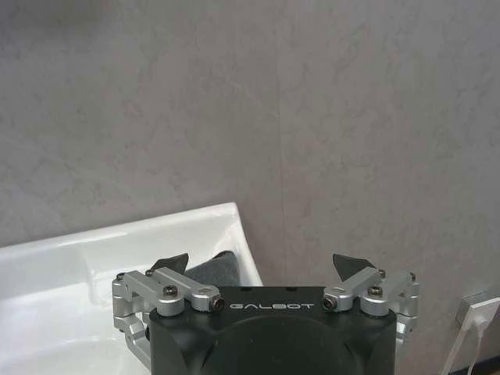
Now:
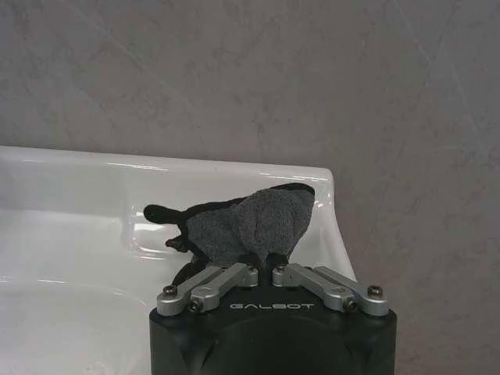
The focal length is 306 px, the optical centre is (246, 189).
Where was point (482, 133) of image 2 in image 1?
[330, 150]
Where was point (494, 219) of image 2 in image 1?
[365, 202]
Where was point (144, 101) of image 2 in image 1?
[82, 190]
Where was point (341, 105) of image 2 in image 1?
[228, 157]
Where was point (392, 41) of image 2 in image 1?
[247, 109]
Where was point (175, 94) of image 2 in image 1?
[105, 179]
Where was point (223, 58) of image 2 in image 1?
[134, 148]
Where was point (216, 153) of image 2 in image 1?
[148, 213]
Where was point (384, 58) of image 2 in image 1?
[246, 120]
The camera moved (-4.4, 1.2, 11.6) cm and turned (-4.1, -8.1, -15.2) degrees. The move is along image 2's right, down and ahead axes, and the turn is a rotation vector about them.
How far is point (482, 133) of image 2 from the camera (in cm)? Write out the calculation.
In image 1: (330, 150)
Lens distortion: small
With the camera's turn undone = (330, 150) rotated by (4.1, 8.1, 15.2) degrees = (390, 156)
Shift in x = 390 - 482 = -92 px
Pixels from centre = 390 - 246 = 144 px
Depth = (focal length * move right - pixels from centre * move ahead) / shift = (306 * (-4.4) - 144 * 11.6) / (-92) = (-1346.4 - 1670.4) / (-92) = -3016.8 / (-92) = 32.8 cm
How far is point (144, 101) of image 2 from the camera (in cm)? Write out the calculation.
In image 1: (82, 190)
Lens distortion: small
With the camera's turn undone = (82, 190) rotated by (4.1, 8.1, 15.2) degrees = (141, 134)
Shift in y = 134 - 101 = 33 px
Pixels from centre = 134 - 189 = -55 px
Depth = (focal length * move down - pixels from centre * move ahead) / shift = (306 * 1.2 - (-55) * 11.6) / 33 = (367.2 - (-638)) / 33 = 1005.2 / 33 = 30.5 cm
